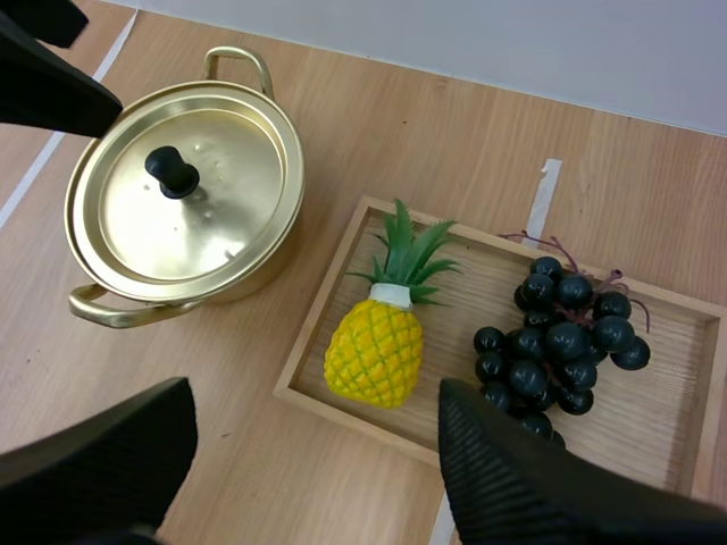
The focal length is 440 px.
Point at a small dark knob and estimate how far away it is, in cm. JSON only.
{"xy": [177, 176], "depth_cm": 28.1}
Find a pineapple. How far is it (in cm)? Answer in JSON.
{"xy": [372, 366], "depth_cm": 25.4}
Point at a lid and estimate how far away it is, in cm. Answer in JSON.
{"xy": [183, 199], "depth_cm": 29.2}
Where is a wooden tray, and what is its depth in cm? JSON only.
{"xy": [650, 428], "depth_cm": 27.6}
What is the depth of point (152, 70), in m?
0.44
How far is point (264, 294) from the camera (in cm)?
34.6
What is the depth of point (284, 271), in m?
0.35
